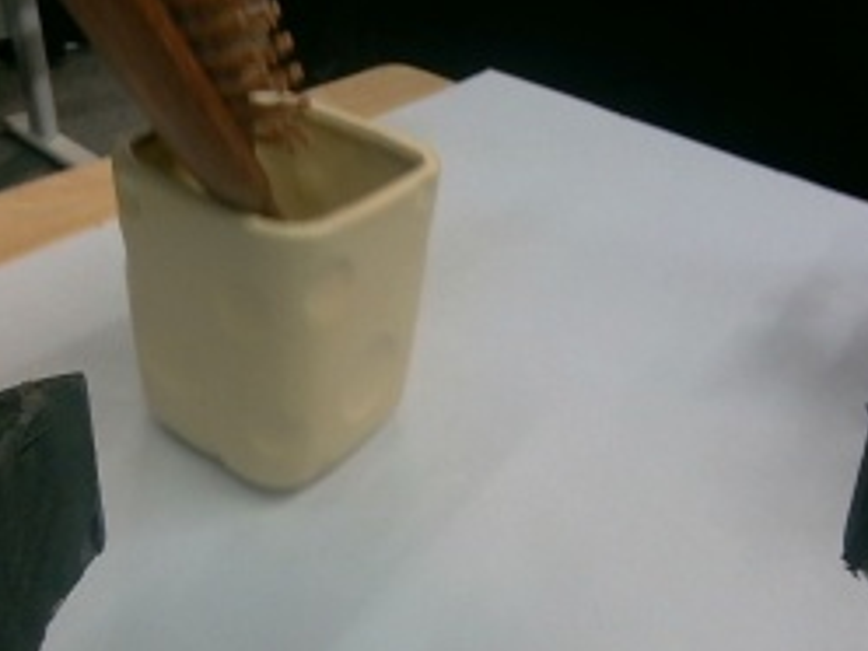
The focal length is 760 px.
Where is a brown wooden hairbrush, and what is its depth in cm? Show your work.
Pixel: (176, 15)
Endpoints: (137, 101), (270, 4)
Apparent span = √((270 − 137)² + (101 − 4)²) = 165 px
Real span ≈ 3.9 cm
Depth = focal length × real span ÷ apparent span = 760 × 3.9 ÷ 165 = 18.0 cm
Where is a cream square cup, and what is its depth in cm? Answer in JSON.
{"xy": [271, 299], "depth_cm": 21.3}
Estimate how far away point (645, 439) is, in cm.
32.1
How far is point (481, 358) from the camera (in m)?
0.348
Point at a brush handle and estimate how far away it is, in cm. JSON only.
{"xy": [131, 36], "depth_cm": 16.0}
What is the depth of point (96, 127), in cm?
185.1
